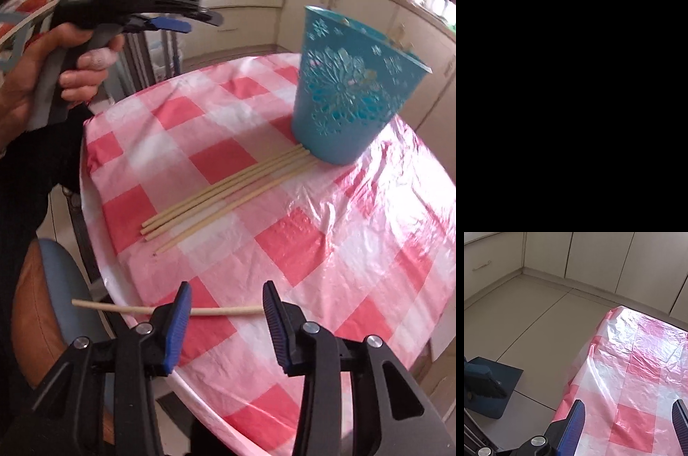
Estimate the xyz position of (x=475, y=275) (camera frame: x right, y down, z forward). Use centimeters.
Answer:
(-62.5, -39.7, 98.5)

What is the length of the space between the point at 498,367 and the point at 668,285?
3.273 feet

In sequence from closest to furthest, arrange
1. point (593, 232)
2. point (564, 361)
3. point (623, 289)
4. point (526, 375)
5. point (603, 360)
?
point (603, 360)
point (526, 375)
point (564, 361)
point (593, 232)
point (623, 289)

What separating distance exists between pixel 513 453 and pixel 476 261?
1151 millimetres

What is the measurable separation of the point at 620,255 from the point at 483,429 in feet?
3.613

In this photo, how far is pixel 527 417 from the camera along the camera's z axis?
0.651m

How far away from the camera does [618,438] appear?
0.665ft

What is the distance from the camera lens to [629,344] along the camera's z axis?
12.67 inches

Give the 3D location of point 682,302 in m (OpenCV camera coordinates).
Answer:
(0.631, -0.265, 1.015)

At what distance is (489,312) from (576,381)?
989mm

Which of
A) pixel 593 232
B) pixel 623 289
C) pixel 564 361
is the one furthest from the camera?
pixel 623 289

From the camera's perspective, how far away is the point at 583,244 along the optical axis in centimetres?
108.3

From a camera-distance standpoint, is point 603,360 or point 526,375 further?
point 526,375

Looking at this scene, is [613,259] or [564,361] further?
[613,259]

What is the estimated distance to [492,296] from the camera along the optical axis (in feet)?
3.865

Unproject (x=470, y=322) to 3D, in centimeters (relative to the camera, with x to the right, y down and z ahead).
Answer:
(-61.8, -12.4, 98.2)

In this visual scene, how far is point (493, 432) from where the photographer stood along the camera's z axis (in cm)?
58.9

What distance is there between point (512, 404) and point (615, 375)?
1.769ft

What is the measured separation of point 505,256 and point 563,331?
2.275 ft

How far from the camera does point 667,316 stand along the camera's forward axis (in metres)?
1.132

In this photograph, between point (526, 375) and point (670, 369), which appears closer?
point (670, 369)

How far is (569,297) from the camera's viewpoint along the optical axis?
1246mm

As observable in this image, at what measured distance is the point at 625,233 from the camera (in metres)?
0.939
